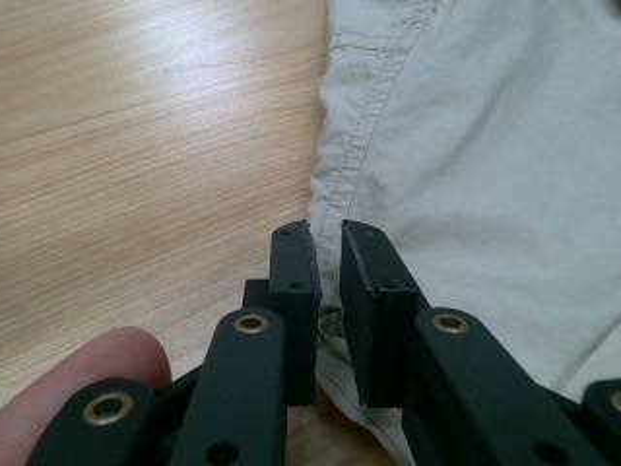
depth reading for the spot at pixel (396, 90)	0.140 m
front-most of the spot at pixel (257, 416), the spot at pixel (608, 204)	the spot at pixel (257, 416)
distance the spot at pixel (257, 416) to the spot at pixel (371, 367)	0.029 m
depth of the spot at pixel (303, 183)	0.127 m
